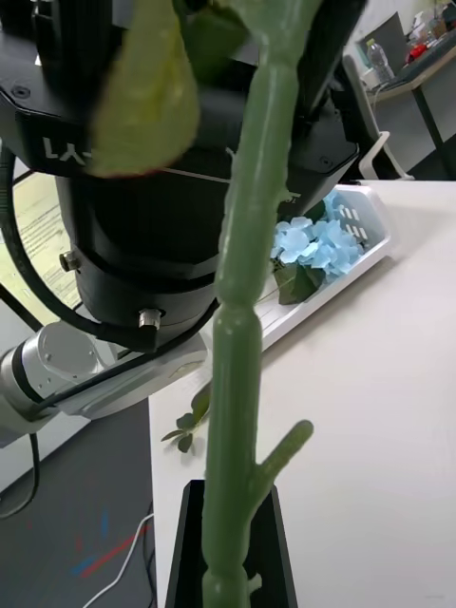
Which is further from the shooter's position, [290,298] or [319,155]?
[290,298]

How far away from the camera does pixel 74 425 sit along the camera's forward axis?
2.641 m

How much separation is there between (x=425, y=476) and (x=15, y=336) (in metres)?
2.440

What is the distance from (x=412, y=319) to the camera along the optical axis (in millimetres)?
488

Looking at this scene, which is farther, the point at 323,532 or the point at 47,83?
the point at 323,532

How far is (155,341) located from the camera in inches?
7.57

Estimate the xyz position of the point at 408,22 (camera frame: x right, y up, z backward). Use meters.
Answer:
(1.071, 1.642, -2.142)

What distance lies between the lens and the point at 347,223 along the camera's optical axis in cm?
70.9

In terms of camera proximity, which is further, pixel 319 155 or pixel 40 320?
pixel 40 320

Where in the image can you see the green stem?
(242, 323)

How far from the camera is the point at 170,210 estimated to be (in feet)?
0.448

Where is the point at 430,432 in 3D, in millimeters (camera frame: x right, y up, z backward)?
(202, -124, -360)

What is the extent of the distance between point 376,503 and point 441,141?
178.5 centimetres

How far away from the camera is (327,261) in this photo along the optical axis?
1.950 ft

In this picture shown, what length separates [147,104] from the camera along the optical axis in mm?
103

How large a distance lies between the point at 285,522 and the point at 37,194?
1885mm

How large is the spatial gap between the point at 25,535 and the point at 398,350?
98.47 inches

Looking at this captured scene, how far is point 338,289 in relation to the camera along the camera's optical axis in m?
0.606
